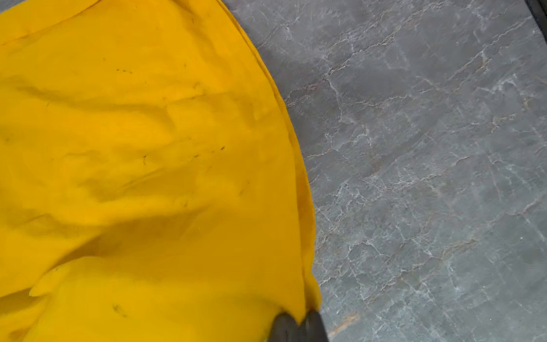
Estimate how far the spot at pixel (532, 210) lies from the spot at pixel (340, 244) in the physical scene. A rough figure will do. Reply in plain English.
Between the spot at pixel (340, 244) and the spot at pixel (532, 210), the distance is 0.16 m.
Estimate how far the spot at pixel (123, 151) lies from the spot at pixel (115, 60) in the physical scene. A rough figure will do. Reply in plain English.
Between the spot at pixel (115, 60) and the spot at pixel (123, 151), the distance is 0.08 m.
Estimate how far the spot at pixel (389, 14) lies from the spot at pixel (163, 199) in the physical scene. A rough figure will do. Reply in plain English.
Between the spot at pixel (163, 199) and the spot at pixel (389, 14), the distance is 0.25 m.
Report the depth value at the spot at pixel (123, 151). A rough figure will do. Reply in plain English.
The range from the camera to the spot at pixel (123, 151) is 0.30 m.
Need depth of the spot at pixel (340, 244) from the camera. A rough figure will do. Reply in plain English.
The z-distance from the camera to the spot at pixel (340, 244) is 0.28 m.
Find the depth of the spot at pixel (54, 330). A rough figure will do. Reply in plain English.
The image puts the spot at pixel (54, 330) at a depth of 0.28 m.
